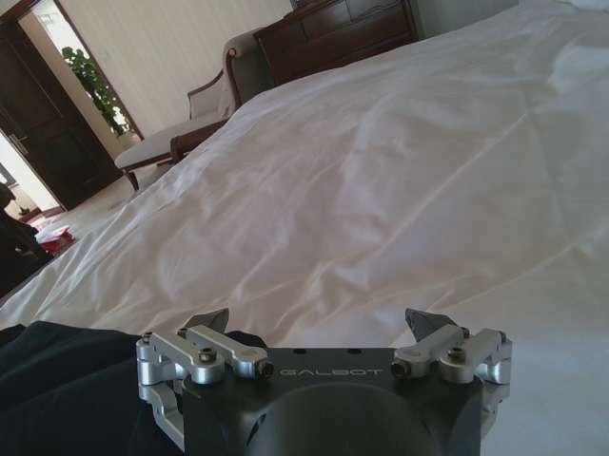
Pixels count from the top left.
the surface at x=81, y=421 depth: 0.307 meters.
camera range to the surface at x=583, y=267: 0.265 meters.
measured depth of the surface at x=545, y=161: 0.376 meters.
the surface at x=94, y=210 camera range: 3.971 meters.
which farther the surface at x=104, y=145 or the surface at x=409, y=82: The surface at x=104, y=145.
